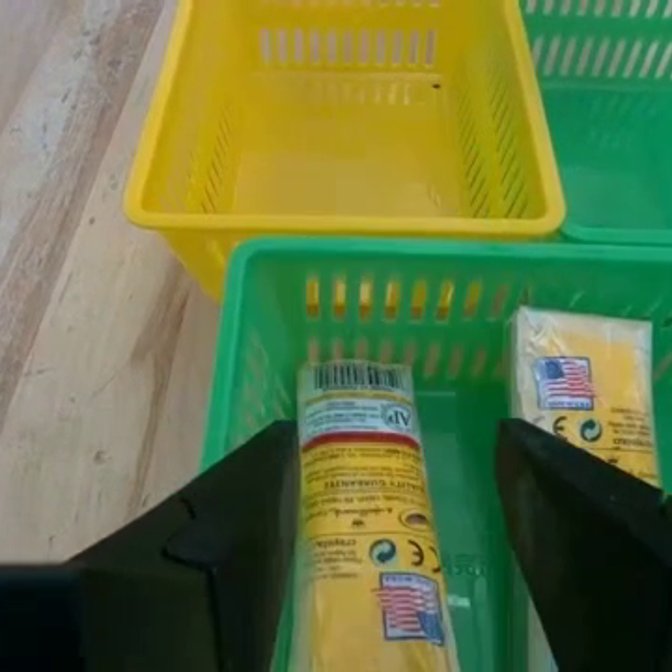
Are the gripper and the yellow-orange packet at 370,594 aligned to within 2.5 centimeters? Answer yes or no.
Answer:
No
